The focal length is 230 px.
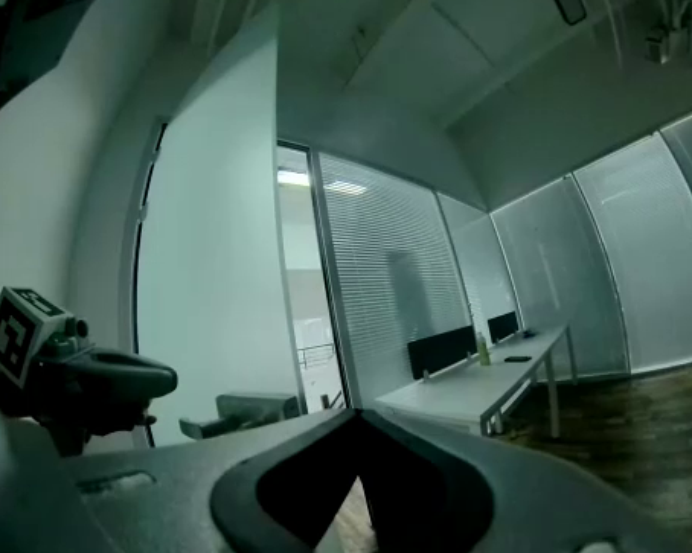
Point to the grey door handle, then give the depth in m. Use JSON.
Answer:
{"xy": [237, 415], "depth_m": 0.252}

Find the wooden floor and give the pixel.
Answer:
(663, 421)

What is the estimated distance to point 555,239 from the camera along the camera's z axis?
2038 millimetres

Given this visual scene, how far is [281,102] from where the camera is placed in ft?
4.294

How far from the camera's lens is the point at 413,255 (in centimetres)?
155.9

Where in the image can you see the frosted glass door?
[211,238]

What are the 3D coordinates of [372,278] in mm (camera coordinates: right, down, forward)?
(152, 8, 1299)

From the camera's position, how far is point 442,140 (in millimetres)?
2600

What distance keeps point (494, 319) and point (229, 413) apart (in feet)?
7.475

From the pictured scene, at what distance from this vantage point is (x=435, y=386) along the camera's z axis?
3.486 ft

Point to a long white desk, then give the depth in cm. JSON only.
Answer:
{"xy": [480, 383], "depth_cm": 90.6}

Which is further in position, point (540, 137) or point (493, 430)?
point (540, 137)

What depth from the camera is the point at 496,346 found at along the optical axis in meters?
1.683

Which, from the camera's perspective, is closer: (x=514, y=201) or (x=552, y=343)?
(x=552, y=343)

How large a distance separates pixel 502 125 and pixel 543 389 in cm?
332.1

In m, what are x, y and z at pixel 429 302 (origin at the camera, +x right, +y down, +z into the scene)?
(0.572, 0.176, 1.508)

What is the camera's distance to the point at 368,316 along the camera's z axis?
1202 mm

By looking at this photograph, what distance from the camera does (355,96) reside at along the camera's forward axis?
1821 millimetres

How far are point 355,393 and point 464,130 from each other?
3.703 metres

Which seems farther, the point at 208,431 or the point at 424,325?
the point at 424,325

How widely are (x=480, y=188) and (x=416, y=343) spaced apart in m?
2.597
